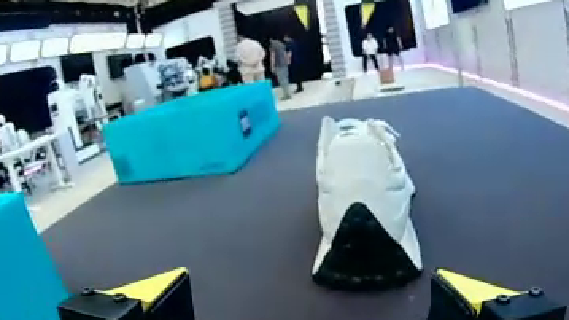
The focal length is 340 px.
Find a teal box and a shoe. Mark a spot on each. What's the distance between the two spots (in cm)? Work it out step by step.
Teal box: pixel (205, 132), depth ≈ 59.4 cm
Shoe: pixel (367, 250), depth ≈ 24.3 cm
Difference in the image plane ≈ 26.0 cm
Depth difference = 59.4 − 24.3 = 35.1 cm
Total distance = √(difference in the image plane² + depth difference²) = √(26.0² + 35.1²) = 43.7 cm
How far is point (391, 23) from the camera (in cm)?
659.0
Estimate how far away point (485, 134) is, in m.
0.57
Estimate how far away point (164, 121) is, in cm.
59.7
